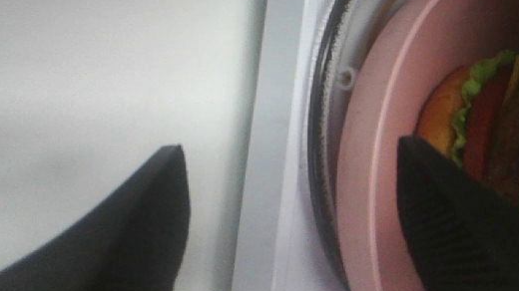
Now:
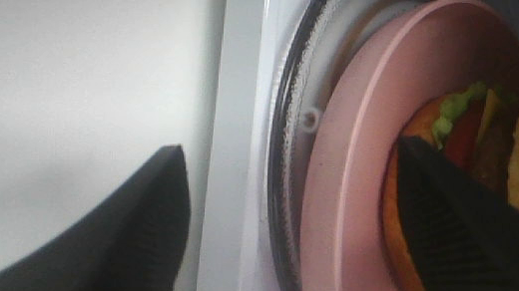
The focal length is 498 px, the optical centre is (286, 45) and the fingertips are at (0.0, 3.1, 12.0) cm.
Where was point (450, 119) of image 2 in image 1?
[479, 81]
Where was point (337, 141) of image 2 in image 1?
[370, 101]
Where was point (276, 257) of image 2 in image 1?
[315, 210]
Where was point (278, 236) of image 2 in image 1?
[317, 185]
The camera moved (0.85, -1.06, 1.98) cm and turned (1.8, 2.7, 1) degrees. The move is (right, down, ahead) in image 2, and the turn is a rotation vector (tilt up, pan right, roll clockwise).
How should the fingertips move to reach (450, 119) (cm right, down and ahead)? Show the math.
In image 1: (479, 81)
Lens distortion: small
Corrected for the turn = (479, 81) rotated by (-1.8, -2.7, -1) degrees = (454, 93)
Shift in y = 93 − 119 = -26 px
Pixels from centre = 93 − 45 = 48 px
Depth = (focal length × move down − pixels from centre × move ahead) / shift = (498 × (-1.06) − 48 × 1.98) / (-26) = (-527.88 − 95.04) / (-26) = -622.92 / (-26) = 24.0 cm
Right of the camera = (x − centre x) × depth / focal length = (450 − 286) × 24.0 / 498 = 7.9 cm
Down from the camera = (y − centre y) × depth / focal length = (119 − 45) × 24.0 / 498 = 3.6 cm
From the fingertips = (right, down, depth) − fingertips = (7.9, 3.6, 24.0) − (0.0, 3.1, 12.0) = (7.9, 0.5, 12.0) cm
Between the fingers? no
